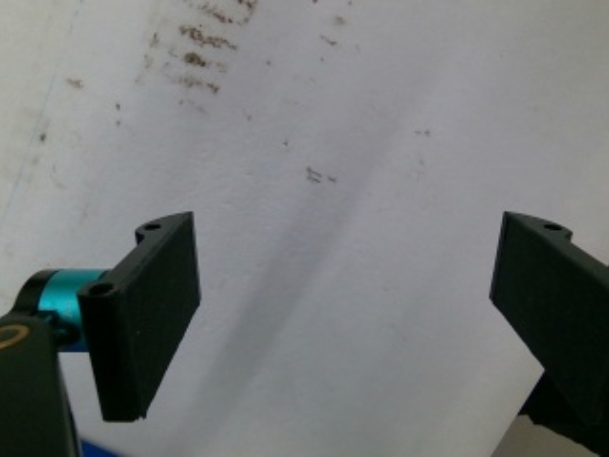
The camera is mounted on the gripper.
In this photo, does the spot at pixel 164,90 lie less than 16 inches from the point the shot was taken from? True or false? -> True
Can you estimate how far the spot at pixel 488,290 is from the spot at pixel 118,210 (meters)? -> Approximately 0.198 meters
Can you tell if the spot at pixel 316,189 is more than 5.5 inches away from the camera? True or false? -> True
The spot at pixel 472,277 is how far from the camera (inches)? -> Approximately 8.6 inches
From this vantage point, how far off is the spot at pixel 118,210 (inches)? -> Approximately 8.4 inches
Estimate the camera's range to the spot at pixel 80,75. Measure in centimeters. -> Approximately 20.4 centimeters
